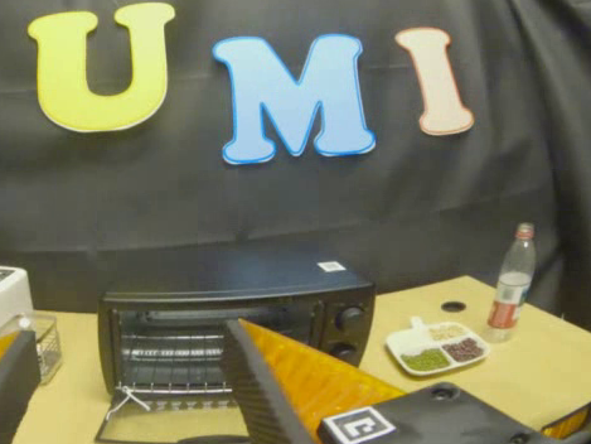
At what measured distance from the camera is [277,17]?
885 millimetres

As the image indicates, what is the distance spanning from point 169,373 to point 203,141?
55.5 centimetres

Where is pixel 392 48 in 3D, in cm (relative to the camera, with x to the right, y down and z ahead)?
(29.7, -48.1, 97.2)

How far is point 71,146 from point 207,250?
1.345 feet

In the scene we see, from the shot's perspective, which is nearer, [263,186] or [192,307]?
[192,307]

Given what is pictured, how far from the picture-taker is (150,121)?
815 millimetres

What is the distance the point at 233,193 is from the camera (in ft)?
2.933

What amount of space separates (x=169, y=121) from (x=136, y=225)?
0.274m

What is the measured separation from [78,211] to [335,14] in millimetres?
850

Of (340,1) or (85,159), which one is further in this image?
(340,1)

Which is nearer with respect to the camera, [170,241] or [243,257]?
[243,257]

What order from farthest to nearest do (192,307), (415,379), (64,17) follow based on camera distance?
(64,17)
(415,379)
(192,307)

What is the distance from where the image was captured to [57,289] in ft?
2.696

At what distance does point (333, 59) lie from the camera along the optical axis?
923 millimetres

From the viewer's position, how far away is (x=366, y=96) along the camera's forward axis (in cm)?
95.5

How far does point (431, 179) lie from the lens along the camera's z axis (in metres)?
1.016

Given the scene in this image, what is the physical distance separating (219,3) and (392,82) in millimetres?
493

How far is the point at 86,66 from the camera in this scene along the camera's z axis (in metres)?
0.758

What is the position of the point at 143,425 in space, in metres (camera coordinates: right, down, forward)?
(-0.169, 0.333, 0.476)

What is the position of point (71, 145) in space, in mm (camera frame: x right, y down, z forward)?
(-484, -184, 761)

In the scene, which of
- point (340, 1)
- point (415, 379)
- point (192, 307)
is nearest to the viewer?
point (192, 307)

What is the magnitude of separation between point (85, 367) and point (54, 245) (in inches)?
14.05

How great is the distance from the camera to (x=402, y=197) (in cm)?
100.0
